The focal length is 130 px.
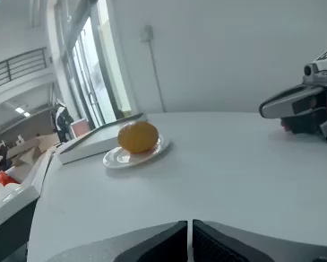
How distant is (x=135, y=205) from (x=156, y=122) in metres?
0.427

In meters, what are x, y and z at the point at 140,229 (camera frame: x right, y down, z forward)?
(-0.025, 0.093, 0.109)

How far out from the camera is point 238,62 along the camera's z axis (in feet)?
1.653

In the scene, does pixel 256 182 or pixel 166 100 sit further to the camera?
pixel 166 100

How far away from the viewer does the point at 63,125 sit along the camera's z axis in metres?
3.316

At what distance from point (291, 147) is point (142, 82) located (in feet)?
3.162

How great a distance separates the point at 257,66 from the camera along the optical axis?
45.3cm

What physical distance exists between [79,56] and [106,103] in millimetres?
1187

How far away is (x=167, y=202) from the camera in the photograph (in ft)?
0.445

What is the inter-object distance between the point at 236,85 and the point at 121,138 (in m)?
0.533

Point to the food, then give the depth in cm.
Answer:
(136, 136), 26.3 cm

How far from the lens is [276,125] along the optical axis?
0.252 m

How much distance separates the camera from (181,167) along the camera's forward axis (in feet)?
0.646

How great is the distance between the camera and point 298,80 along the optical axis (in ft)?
1.148

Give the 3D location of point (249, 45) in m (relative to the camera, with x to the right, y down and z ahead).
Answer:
(0.328, -0.362, 0.448)

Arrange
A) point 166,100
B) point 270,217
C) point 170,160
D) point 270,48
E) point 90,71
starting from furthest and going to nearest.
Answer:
point 90,71, point 166,100, point 270,48, point 170,160, point 270,217

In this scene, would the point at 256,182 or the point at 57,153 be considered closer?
the point at 256,182

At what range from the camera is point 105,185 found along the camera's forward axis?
8.07 inches
